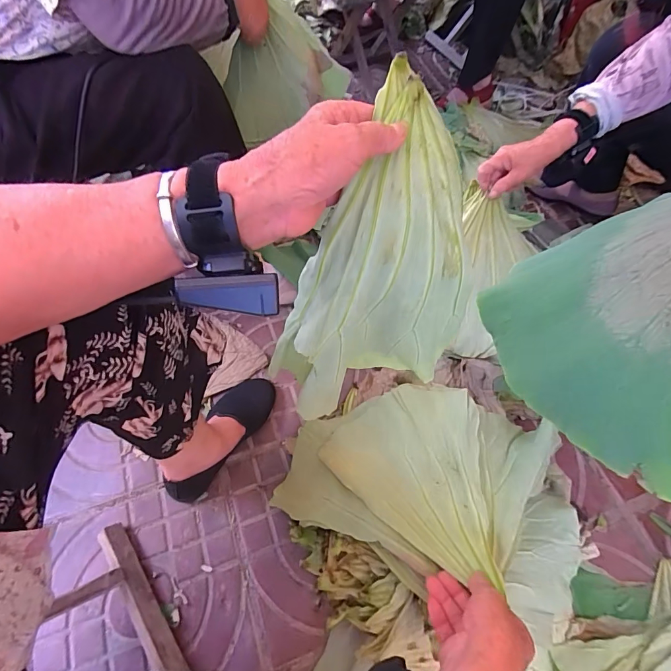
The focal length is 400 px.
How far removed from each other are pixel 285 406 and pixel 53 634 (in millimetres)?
462

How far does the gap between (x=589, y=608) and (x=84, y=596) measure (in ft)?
2.36

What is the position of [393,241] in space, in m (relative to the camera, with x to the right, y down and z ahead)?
(0.046, -0.074, 0.315)

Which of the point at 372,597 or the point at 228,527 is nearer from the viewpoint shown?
the point at 372,597

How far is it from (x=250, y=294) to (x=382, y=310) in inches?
5.54

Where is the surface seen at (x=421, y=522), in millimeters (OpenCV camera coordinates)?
(102, 222, 477)

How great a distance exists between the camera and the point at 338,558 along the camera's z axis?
19.70 inches

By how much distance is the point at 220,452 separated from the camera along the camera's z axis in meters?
0.62

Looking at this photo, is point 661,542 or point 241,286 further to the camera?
point 661,542

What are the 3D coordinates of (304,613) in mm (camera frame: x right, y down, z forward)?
(-46, 414, 600)

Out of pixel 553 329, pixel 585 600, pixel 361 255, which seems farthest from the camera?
pixel 585 600

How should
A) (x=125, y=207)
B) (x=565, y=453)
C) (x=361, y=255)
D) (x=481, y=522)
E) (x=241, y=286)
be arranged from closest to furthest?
(x=125, y=207), (x=241, y=286), (x=361, y=255), (x=481, y=522), (x=565, y=453)

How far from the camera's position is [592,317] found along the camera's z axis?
402 millimetres

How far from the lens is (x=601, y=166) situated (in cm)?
87.6

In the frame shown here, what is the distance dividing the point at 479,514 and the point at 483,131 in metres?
0.92

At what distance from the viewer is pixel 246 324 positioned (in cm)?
83.6

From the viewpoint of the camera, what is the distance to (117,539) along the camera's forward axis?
2.010 ft

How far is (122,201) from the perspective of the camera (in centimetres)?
24.3

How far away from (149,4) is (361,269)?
445mm

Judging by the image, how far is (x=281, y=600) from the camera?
1.997 feet

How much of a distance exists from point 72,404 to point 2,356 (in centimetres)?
7.3

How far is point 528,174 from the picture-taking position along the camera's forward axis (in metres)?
0.67

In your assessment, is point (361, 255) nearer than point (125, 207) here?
No
